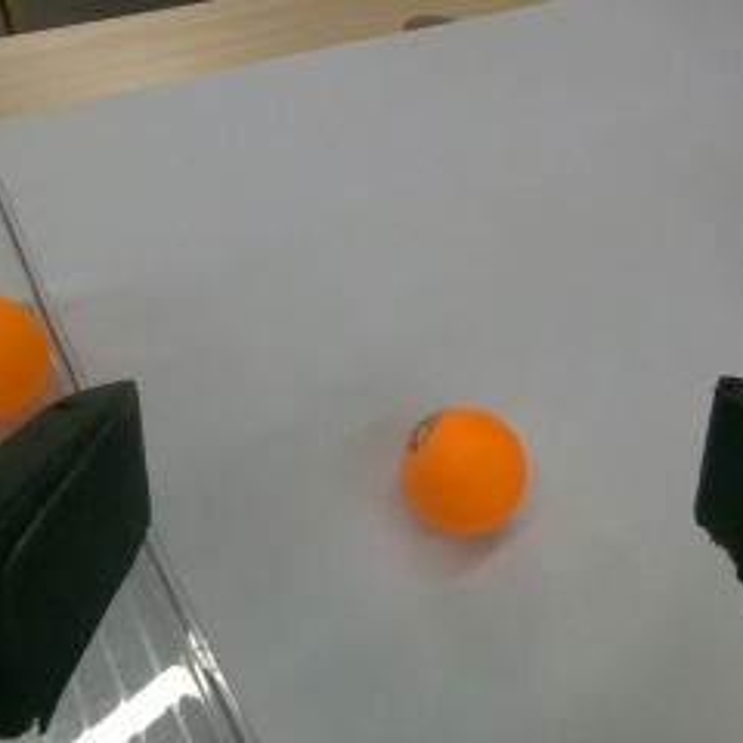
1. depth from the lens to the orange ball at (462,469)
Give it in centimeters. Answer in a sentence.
The range from the camera to the orange ball at (462,469) is 19.8 centimeters.
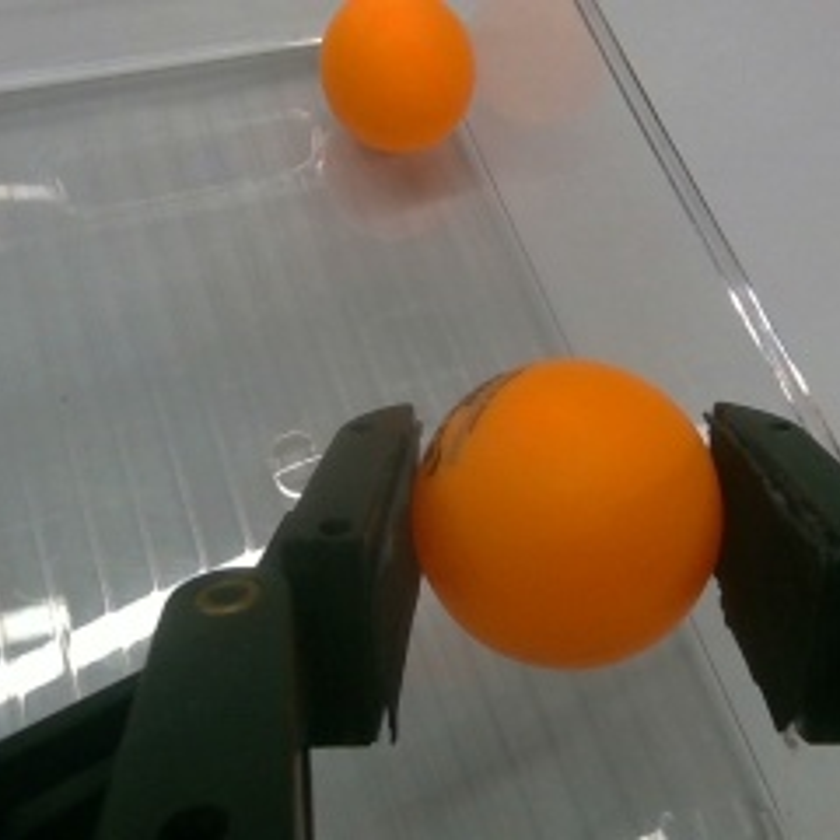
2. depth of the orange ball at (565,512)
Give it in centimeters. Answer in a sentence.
The range from the camera to the orange ball at (565,512) is 8.2 centimeters.
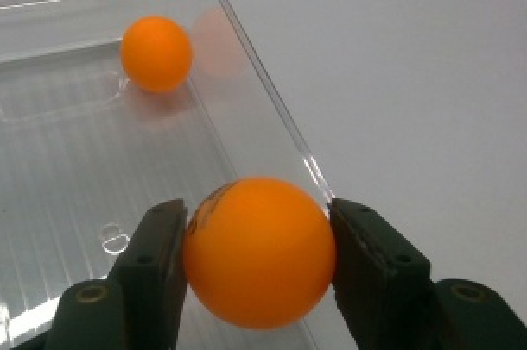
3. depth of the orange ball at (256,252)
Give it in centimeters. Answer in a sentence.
The range from the camera to the orange ball at (256,252) is 8.2 centimeters.
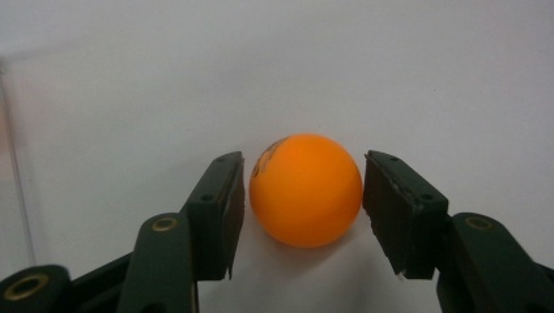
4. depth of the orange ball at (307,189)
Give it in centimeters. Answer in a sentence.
The range from the camera to the orange ball at (307,189) is 7.6 centimeters.
